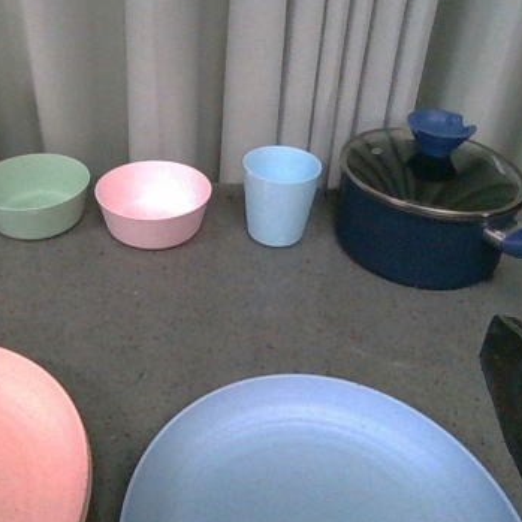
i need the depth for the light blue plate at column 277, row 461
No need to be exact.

approximately 38 centimetres

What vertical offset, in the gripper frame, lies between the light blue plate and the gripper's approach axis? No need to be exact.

27 centimetres down

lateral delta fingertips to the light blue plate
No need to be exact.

5 centimetres to the right

